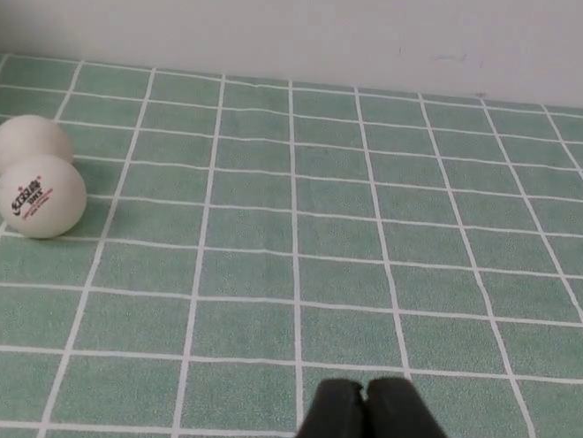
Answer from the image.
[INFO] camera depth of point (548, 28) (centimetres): 55.1
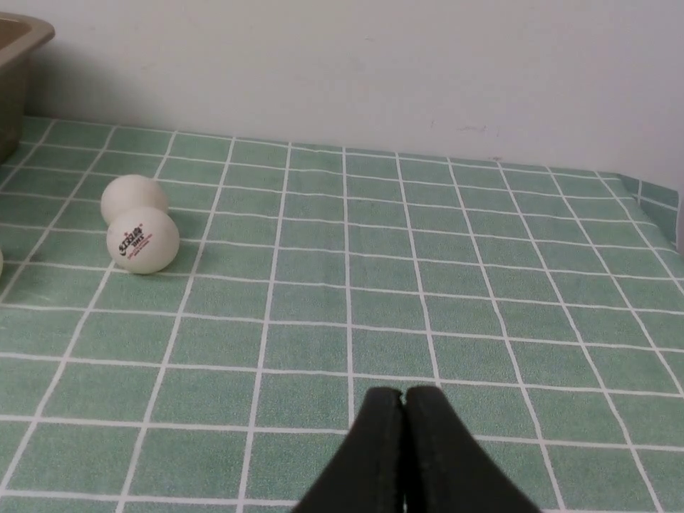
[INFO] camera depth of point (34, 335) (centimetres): 34.1
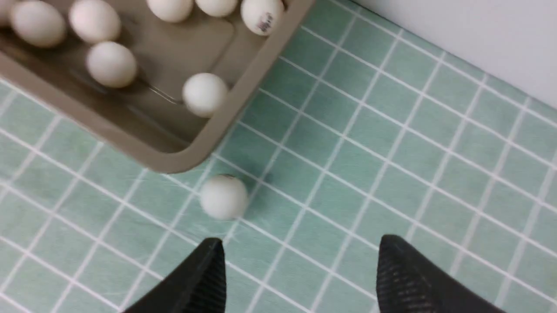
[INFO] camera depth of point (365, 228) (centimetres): 36.2
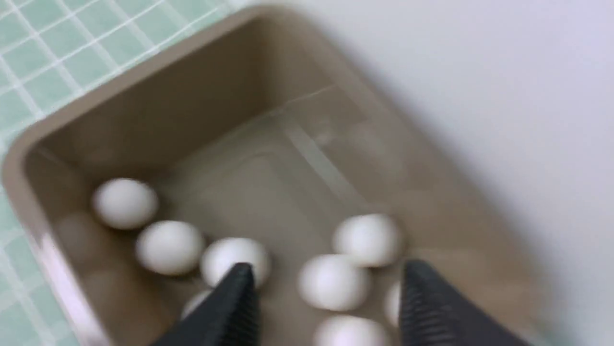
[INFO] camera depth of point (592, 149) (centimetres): 21.4
